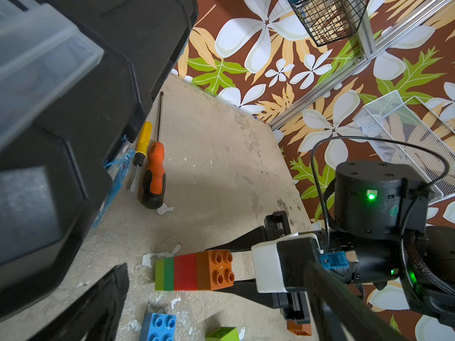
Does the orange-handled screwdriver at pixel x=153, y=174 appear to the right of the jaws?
No

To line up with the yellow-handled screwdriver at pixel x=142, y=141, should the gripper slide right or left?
Left

